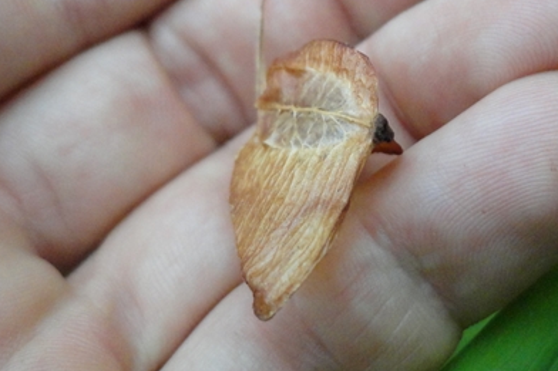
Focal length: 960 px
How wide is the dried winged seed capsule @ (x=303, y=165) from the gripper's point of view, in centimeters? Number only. 1.5
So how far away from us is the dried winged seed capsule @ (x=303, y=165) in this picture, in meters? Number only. 0.126
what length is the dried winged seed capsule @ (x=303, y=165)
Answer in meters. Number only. 0.037
